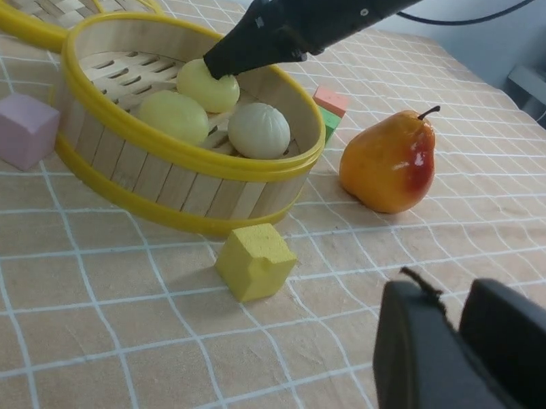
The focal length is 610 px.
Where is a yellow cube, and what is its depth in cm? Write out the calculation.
Location: (255, 261)
Endpoints: (232, 231), (276, 291)
Size in pixels = √((276 - 232)² + (291 - 231)²) = 74 px
True size ≈ 5.1 cm
Depth = focal length × true size / size in pixels = 610 × 5.1 / 74 = 42.0 cm
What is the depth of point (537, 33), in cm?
127.0
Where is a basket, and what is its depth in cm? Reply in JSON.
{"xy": [204, 190], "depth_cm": 41.9}
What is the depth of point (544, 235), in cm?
64.4
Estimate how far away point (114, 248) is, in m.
0.394
